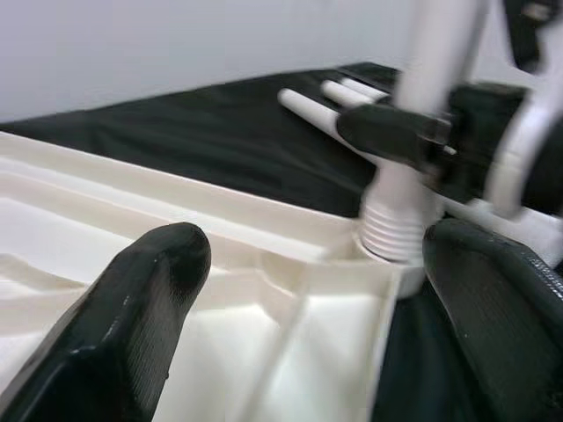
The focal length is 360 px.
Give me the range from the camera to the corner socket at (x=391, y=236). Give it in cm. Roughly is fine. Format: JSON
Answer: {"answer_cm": 23}
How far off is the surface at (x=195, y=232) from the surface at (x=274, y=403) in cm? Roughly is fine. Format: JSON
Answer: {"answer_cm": 11}
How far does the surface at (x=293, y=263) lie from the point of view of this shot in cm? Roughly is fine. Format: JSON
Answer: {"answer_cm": 23}
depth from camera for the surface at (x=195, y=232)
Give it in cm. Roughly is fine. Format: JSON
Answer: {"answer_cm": 9}
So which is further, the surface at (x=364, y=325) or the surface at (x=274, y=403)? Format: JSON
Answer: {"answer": "surface at (x=364, y=325)"}
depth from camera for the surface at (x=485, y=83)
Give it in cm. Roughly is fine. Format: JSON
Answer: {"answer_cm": 17}
